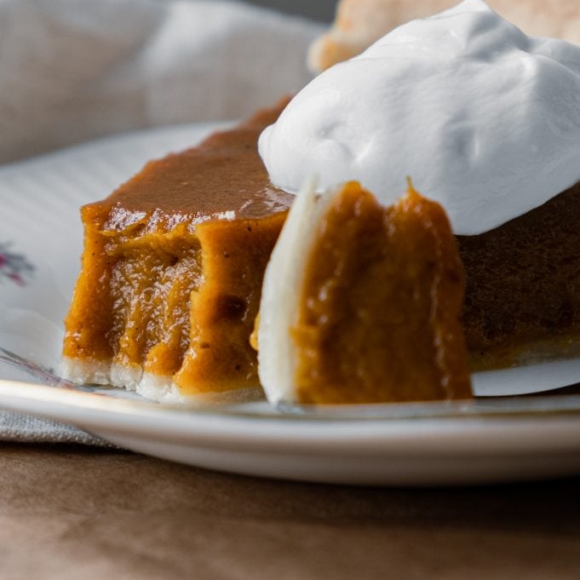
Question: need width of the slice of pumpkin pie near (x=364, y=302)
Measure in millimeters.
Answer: 33 mm.

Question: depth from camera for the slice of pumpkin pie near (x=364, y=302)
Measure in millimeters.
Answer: 294 mm.

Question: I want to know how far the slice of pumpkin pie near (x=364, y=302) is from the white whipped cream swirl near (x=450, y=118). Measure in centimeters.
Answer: 4.2 cm.

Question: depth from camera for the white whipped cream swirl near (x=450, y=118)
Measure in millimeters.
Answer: 320 mm.

